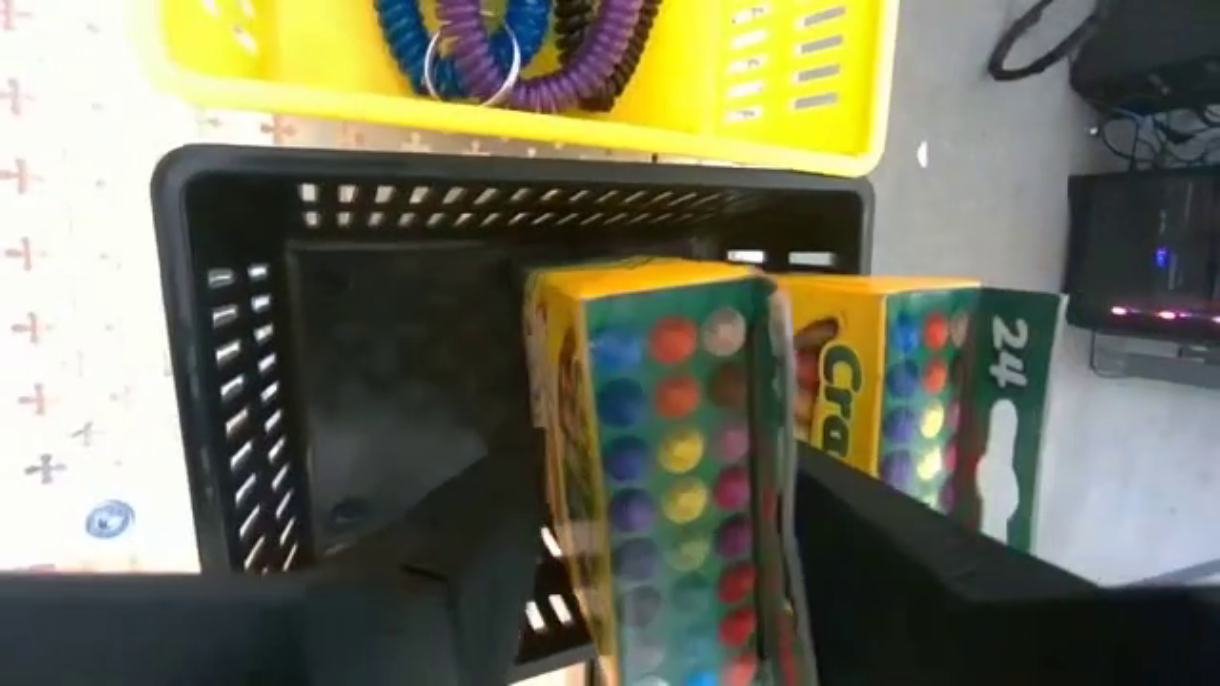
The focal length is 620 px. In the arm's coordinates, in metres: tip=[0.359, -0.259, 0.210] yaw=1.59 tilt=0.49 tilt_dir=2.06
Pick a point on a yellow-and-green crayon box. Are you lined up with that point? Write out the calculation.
Yellow-and-green crayon box: pixel (666, 399)
Where the gripper would land: (664, 451)
Error right in the image: about -0.014 m
Error up in the image: about 0.015 m
Image right, in the arm's axes = (cos(yaw), sin(yaw)) = (cos(1.59), sin(1.59)) = (-0.019, 1.000)
Image up, in the arm's axes = (-sin(yaw), cos(yaw)) = (-1.000, -0.019)
Move = error right * image right + error up * image up = -0.014 * (-0.019, 1.000) + 0.015 * (-1.000, -0.019) = (-0.015, -0.014) m
Target = tip + move = (0.359, -0.259) + (-0.015, -0.014) = (0.344, -0.273) m
Length of the move = sqrt((-0.015)^2 + (-0.014)^2) = 0.021 m
Lined up (within 0.02 m)? 0.021 >= 0.02, so no
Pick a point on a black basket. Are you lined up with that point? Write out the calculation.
Black basket: pixel (227, 286)
Where the gripper would land: (664, 451)
Error right in the image: about -0.069 m
Error up in the image: about 0.028 m
Image right, in the arm's axes = (cos(yaw), sin(yaw)) = (cos(1.59), sin(1.59)) = (-0.019, 1.000)
Image up, in the arm's axes = (-sin(yaw), cos(yaw)) = (-1.000, -0.019)
Move = error right * image right + error up * image up = -0.069 * (-0.019, 1.000) + 0.028 * (-1.000, -0.019) = (-0.027, -0.070) m
Target = tip + move = (0.359, -0.259) + (-0.027, -0.070) = (0.332, -0.329) m
Length of the move = sqrt((-0.027)^2 + (-0.070)^2) = 0.075 m
Lined up (within 0.02 m)? 0.075 >= 0.02, so no
